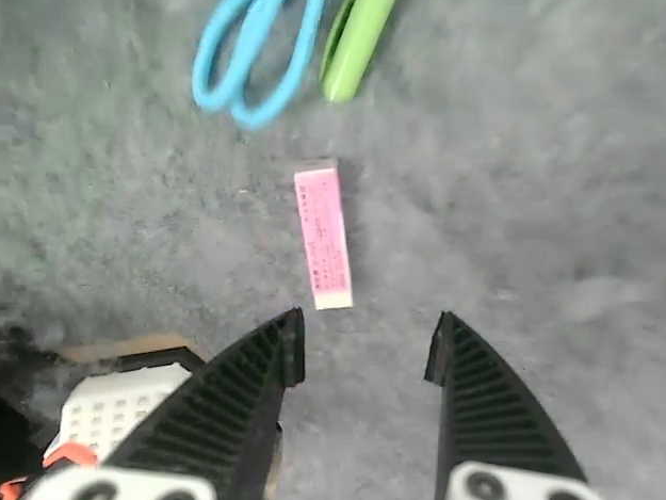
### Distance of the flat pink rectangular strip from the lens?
Around 18.5 cm

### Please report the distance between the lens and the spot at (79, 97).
Around 18.1 cm

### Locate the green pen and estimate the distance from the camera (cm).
(357, 38), 15.8 cm

